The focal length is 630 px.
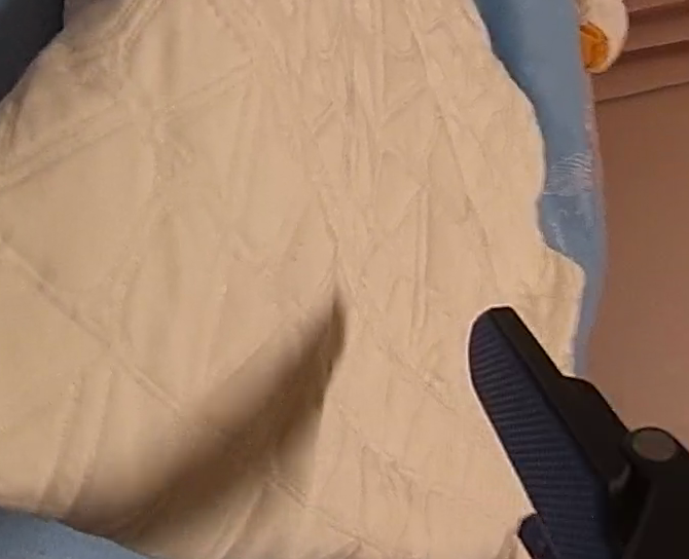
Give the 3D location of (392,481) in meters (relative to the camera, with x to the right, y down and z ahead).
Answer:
(0.014, 0.054, 0.164)

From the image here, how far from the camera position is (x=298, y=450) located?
0.126m

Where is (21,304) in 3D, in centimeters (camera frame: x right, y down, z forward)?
(-4.2, 0.5, 7.6)

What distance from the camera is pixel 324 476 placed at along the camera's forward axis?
0.133 meters

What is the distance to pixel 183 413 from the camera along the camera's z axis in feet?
0.332

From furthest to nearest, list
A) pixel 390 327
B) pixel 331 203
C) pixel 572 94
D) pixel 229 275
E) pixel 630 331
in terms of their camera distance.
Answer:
pixel 630 331 > pixel 572 94 > pixel 390 327 > pixel 331 203 > pixel 229 275

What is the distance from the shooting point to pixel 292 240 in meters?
0.125

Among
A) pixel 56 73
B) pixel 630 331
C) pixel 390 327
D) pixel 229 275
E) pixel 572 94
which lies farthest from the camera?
pixel 630 331

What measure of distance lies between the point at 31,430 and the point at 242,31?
3.02 inches

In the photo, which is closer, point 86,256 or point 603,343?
point 86,256

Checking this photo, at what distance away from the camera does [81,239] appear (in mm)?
83

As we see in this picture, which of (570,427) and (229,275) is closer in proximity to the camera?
(570,427)

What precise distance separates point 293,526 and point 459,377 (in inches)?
3.94

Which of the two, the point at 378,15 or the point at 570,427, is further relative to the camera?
the point at 378,15

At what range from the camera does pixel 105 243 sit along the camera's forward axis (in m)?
0.086

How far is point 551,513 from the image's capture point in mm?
88

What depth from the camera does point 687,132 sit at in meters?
1.487

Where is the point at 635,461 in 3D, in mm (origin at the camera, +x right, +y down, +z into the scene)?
(40, 26, 79)

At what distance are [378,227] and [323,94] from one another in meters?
0.041

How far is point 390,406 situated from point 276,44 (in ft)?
0.312

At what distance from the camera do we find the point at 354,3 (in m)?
0.161

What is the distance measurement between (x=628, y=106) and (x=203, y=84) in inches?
69.68

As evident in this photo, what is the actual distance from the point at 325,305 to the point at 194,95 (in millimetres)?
56
